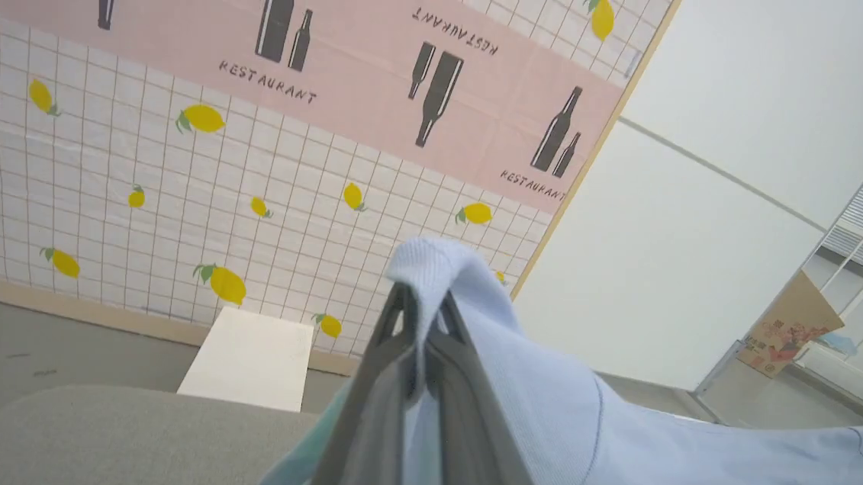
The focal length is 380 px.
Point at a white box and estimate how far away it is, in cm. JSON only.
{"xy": [249, 358], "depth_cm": 74.1}
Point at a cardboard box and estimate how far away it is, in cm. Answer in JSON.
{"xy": [787, 329], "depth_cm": 207.9}
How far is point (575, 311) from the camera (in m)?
1.177
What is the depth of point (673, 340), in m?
1.294
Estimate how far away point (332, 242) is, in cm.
80.0
